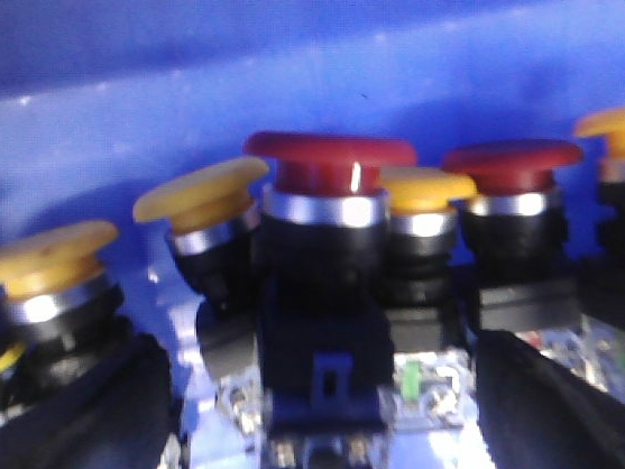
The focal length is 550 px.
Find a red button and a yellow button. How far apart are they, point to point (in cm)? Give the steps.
Red button: pixel (320, 165), depth: about 11.8 cm
Yellow button: pixel (47, 263), depth: about 13.7 cm
Gap across the image: about 7.1 cm
Depth gap = 13.7 - 11.8 = 1.9 cm
Distance = sqrt(gap across the image^2 + depth gap^2) = sqrt(7.1^2 + 1.9^2) = 7.3 cm
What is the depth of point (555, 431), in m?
0.083
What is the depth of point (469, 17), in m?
0.175
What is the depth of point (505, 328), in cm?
15.8
